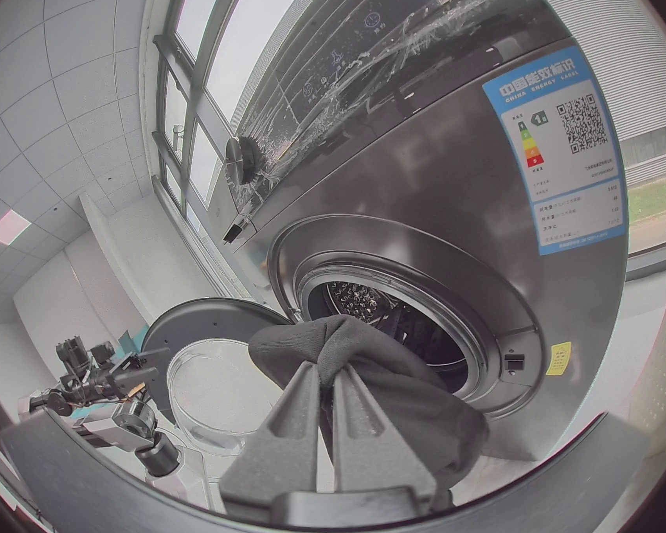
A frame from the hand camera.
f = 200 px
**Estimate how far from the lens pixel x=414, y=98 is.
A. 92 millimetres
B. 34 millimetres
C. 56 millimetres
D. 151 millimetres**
A

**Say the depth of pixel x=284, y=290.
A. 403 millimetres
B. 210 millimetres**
A

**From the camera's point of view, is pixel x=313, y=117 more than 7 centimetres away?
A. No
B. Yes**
B

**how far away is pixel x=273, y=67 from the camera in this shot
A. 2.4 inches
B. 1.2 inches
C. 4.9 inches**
C

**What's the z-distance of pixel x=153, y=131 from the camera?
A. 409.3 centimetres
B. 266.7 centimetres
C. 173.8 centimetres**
C

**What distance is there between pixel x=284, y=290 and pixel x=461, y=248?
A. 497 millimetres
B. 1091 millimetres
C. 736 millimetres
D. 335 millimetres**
D

